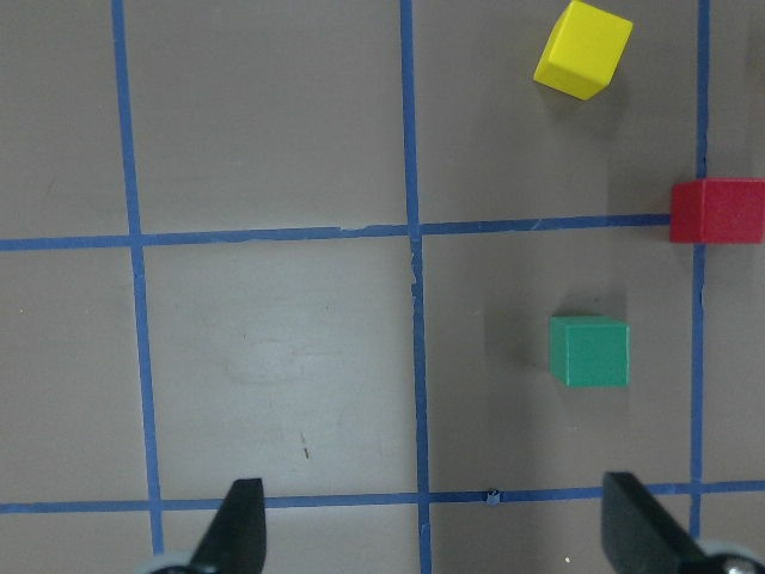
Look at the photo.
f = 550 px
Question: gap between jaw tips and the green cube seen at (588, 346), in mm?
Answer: 304 mm

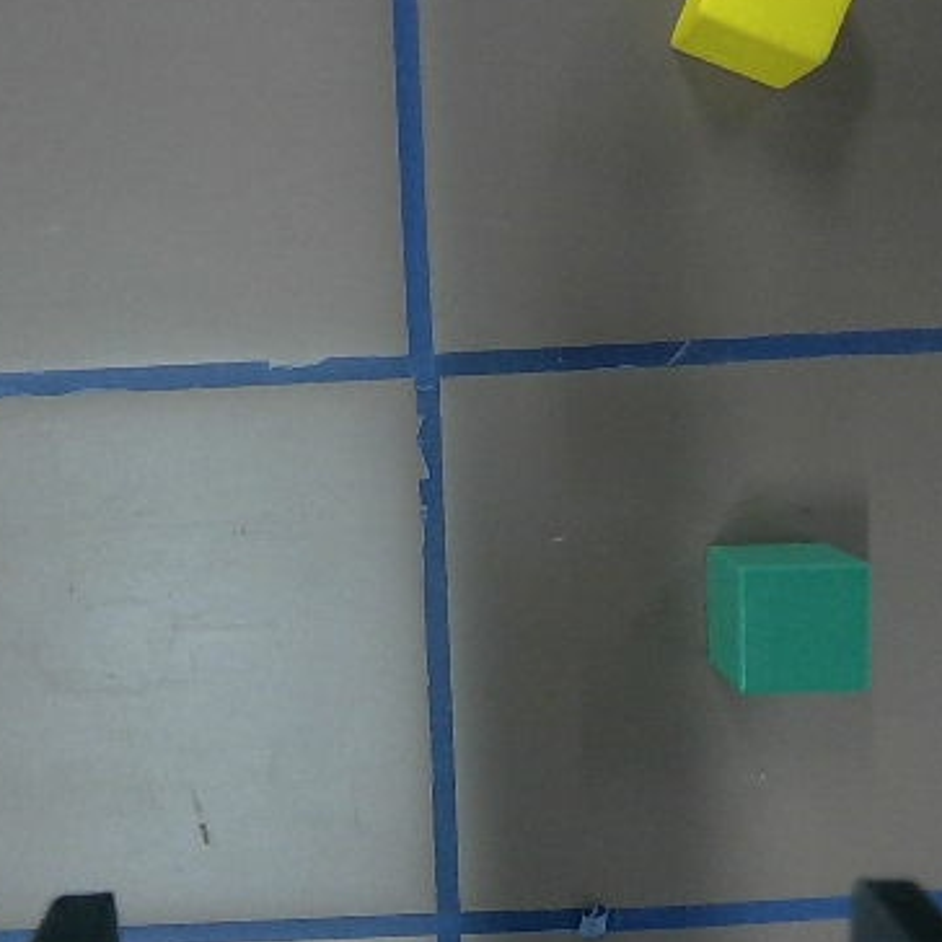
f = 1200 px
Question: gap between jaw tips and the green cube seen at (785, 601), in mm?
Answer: 317 mm

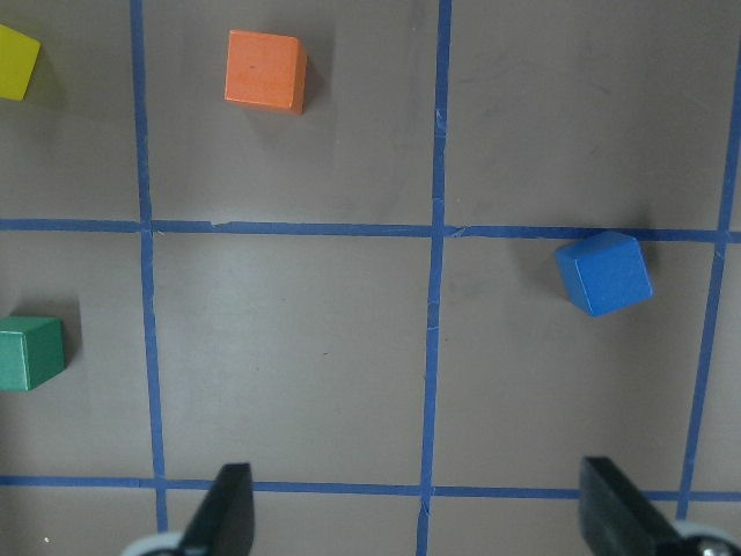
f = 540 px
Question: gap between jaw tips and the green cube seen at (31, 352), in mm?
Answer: 393 mm

